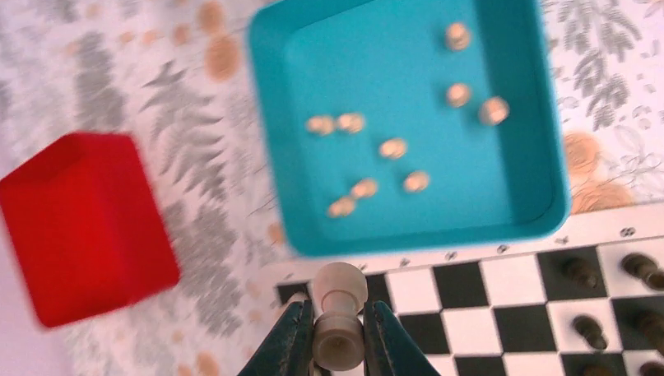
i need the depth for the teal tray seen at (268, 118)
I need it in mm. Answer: Around 270 mm.
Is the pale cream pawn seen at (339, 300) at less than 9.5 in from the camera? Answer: Yes.
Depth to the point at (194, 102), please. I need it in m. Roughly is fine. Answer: Around 0.36 m.
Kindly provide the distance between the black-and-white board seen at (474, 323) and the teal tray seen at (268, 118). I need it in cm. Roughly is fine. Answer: Around 22 cm.
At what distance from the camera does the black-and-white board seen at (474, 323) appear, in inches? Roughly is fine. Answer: Around 11 in.
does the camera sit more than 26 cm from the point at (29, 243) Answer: Yes.
